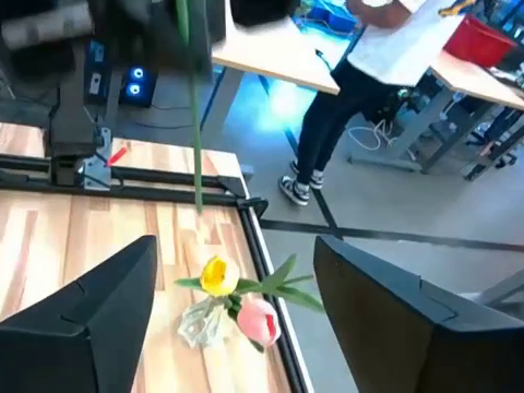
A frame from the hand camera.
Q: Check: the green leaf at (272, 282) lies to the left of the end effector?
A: no
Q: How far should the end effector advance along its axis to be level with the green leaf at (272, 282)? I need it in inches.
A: around 9.9 in
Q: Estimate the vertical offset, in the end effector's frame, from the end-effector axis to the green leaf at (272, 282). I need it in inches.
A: down by 7.3 in
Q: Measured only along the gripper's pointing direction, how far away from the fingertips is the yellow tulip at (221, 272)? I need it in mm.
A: around 163 mm
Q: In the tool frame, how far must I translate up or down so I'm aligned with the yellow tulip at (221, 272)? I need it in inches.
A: down by 4.5 in
